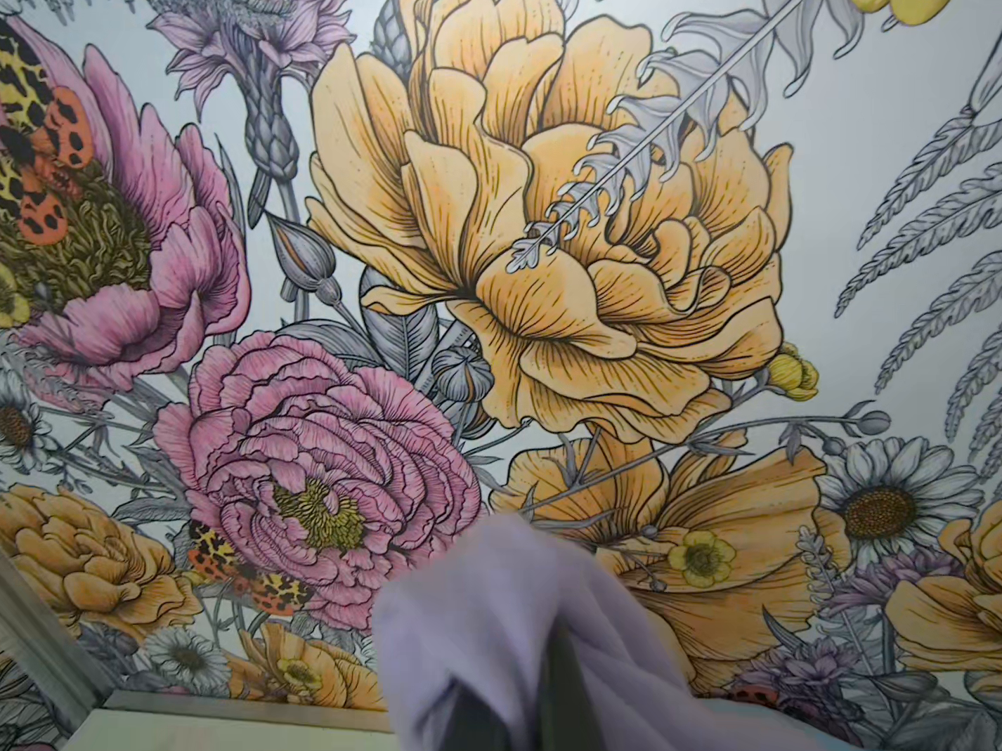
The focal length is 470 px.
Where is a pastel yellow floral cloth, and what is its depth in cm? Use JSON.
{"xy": [607, 332], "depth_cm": 35.4}
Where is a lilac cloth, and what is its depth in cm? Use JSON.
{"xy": [462, 622], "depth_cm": 8.4}
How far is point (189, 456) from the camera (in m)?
0.48
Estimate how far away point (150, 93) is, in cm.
33.2
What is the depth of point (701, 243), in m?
0.32
